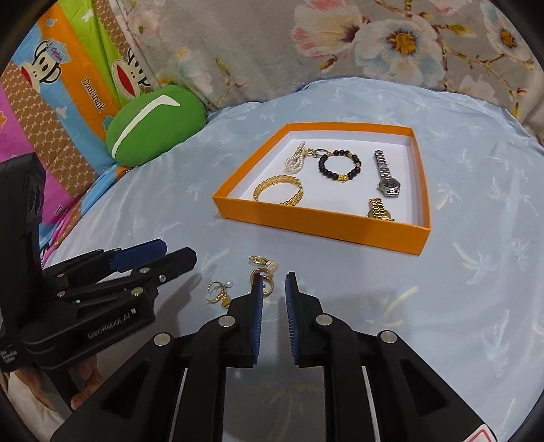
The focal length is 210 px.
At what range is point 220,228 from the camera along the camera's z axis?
0.23 metres

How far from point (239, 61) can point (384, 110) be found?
39.7 centimetres

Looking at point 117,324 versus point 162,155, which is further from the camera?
point 162,155

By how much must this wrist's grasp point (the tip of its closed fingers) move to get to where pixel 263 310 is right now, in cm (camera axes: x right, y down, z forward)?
(-0.9, 2.4, 1.9)

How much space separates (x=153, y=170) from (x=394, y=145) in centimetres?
51.6

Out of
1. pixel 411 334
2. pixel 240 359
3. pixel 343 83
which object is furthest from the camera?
pixel 343 83

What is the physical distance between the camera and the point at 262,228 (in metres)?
0.21

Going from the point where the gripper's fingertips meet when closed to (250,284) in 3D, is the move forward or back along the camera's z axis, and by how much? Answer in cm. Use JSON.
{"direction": "forward", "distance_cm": 3.6}

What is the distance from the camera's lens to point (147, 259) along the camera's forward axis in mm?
163

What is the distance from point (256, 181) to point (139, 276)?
202mm

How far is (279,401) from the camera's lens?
98 mm

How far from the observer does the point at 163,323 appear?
156 mm

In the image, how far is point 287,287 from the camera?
111mm

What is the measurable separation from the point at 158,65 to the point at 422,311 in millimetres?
900

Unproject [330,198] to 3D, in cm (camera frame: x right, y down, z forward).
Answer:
(6.1, -3.2, 21.5)

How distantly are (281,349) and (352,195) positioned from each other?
16.4 cm

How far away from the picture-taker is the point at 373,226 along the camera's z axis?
0.14 m

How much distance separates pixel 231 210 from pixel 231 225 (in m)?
0.02

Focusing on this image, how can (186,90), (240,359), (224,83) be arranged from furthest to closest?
(186,90), (224,83), (240,359)

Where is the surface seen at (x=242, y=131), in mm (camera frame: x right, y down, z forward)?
(-66, -209, 417)

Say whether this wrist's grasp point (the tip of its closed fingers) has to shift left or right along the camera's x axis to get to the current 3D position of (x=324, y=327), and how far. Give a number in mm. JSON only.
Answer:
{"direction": "right", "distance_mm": 18}

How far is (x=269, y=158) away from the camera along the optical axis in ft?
0.97

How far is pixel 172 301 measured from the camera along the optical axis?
172mm

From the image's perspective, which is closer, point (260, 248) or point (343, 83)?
point (260, 248)

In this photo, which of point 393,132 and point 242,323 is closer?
point 242,323

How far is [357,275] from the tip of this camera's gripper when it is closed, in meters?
0.07

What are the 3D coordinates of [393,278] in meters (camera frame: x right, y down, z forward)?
(0.090, 0.037, 0.137)
